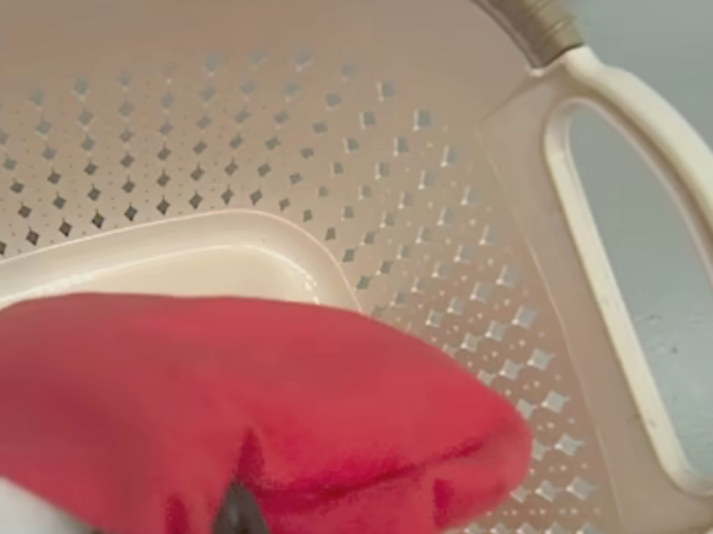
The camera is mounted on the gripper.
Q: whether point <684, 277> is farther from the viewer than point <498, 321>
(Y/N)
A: Y
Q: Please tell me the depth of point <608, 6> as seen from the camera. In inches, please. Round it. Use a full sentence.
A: The distance between the lens and point <608, 6> is 17 in.
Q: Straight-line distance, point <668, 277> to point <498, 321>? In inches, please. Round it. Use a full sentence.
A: A string stretched from point <668, 277> to point <498, 321> would measure 9 in.
